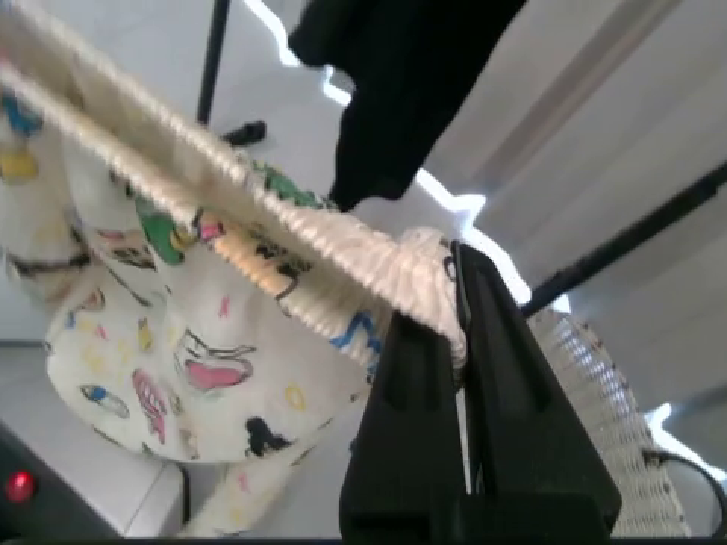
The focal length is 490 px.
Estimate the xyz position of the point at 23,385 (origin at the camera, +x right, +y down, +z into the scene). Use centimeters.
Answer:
(-39.6, 13.2, 60.3)

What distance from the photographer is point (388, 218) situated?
4.158 feet

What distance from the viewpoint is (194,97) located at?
1.217 meters

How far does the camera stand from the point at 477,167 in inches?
44.54

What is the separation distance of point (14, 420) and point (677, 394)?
122.7 cm

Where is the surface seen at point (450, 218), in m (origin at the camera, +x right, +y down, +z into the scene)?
(0.225, -0.138, 1.253)

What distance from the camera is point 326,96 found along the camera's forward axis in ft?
4.437

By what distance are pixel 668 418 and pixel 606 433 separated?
0.512 meters

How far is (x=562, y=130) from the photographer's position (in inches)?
38.02

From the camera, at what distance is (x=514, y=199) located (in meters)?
1.106

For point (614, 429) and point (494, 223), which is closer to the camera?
point (614, 429)

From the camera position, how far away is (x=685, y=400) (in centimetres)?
106.7

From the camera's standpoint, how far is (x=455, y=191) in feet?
3.952

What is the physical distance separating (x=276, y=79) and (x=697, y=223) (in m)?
1.066

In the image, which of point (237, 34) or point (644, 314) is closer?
point (644, 314)

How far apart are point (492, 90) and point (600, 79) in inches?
8.67

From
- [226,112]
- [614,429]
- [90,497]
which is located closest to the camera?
[90,497]

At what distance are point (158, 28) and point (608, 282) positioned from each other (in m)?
1.254

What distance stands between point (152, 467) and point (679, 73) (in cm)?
99.5

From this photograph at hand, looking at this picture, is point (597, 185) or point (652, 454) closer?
point (652, 454)

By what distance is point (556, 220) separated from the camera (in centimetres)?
106.6

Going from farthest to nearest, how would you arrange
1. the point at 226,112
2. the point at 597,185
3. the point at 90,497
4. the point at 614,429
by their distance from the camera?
the point at 226,112
the point at 597,185
the point at 614,429
the point at 90,497

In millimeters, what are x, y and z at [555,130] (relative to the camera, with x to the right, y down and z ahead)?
(394, -291, 977)
